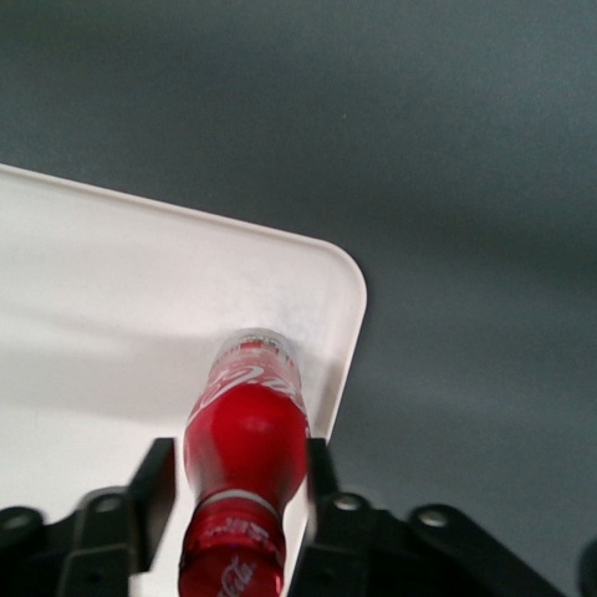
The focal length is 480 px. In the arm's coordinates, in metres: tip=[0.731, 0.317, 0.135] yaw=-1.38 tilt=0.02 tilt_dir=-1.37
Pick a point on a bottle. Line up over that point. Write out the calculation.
Bottle: pixel (248, 432)
Spot straight below the gripper: (233, 463)
Gap right in the image: about 0.005 m
Gap up in the image: about 0.004 m
Image right, in the arm's axes = (cos(yaw), sin(yaw)) = (cos(-1.38), sin(-1.38)) = (0.190, -0.982)
Image up, in the arm's axes = (-sin(yaw), cos(yaw)) = (0.982, 0.190)
Move = gap right * image right + gap up * image up = 0.005 * (0.190, -0.982) + 0.004 * (0.982, 0.190) = (0.005, -0.004) m
Goal = tip + move = (0.731, 0.317) + (0.005, -0.004) = (0.736, 0.313) m
Distance to move = sqrt(0.005^2 + (-0.004)^2) = 0.006 m
Lined up before the move (within 0.02 m)? 0.006 < 0.02, so yes
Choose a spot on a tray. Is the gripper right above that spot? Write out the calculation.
Tray: pixel (46, 317)
Spot straight below the gripper: (233, 463)
Gap right in the image: about -0.123 m
Gap up in the image: about 0.026 m
Image right, in the arm's axes = (cos(yaw), sin(yaw)) = (cos(-1.38), sin(-1.38)) = (0.190, -0.982)
Image up, in the arm's axes = (-sin(yaw), cos(yaw)) = (0.982, 0.190)
Move = gap right * image right + gap up * image up = -0.123 * (0.190, -0.982) + 0.026 * (0.982, 0.190) = (0.002, 0.126) m
Goal = tip + move = (0.731, 0.317) + (0.002, 0.126) = (0.733, 0.443) m
Distance to move = sqrt(0.002^2 + 0.126^2) = 0.126 m
Lined up (within 0.02 m)? 0.126 >= 0.02, so no
